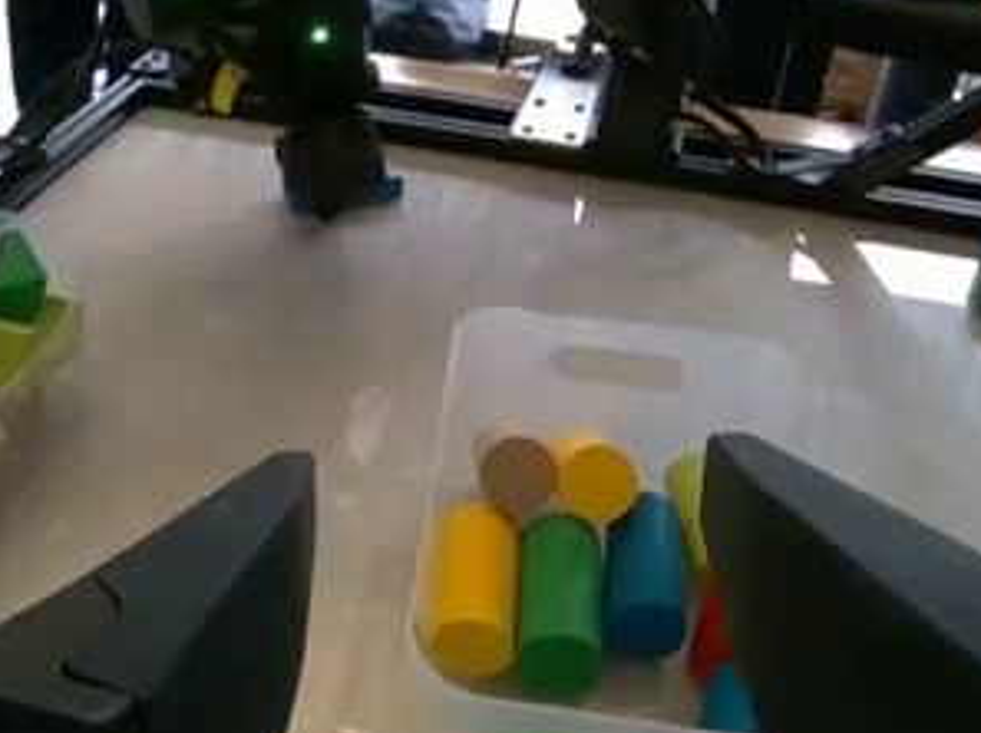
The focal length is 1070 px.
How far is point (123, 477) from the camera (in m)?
0.467
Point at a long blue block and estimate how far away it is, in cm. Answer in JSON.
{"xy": [645, 543], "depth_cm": 39.7}
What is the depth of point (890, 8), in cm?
93.4
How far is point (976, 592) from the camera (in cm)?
7.0
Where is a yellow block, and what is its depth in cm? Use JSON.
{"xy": [470, 609], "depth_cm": 37.0}
